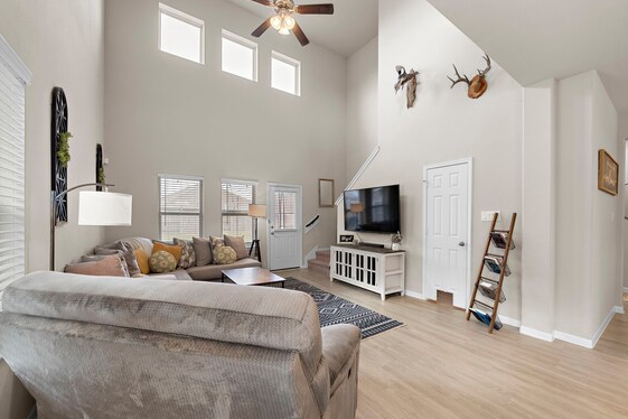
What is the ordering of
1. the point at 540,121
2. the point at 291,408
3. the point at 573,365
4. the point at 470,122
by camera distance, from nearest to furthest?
the point at 291,408, the point at 573,365, the point at 540,121, the point at 470,122

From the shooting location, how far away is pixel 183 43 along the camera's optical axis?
5693 mm

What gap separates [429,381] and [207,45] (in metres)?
6.57

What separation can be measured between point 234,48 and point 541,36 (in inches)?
226

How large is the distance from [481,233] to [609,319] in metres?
1.78

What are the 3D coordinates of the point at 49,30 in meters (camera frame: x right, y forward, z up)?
(-1.89, 2.18, 1.28)

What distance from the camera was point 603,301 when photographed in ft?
9.35

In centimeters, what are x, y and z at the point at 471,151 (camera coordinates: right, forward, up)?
(199, 343, 72)

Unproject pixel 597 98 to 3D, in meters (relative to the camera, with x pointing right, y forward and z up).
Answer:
(2.73, 2.59, 1.07)

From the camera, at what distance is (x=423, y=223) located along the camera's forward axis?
3994mm

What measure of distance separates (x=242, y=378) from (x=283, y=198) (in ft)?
19.4

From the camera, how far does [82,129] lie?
3315 mm

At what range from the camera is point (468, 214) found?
3.42m

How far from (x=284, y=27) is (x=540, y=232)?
13.1 feet

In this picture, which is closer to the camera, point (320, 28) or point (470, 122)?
point (470, 122)

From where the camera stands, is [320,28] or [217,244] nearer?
[217,244]

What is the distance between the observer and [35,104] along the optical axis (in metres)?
1.90

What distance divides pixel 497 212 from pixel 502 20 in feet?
6.46

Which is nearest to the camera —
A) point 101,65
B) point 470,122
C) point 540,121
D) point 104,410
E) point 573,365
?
point 104,410

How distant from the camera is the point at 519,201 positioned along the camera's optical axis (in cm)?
295

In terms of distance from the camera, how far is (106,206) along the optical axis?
192 cm

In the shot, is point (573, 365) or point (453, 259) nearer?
point (573, 365)

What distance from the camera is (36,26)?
1931mm
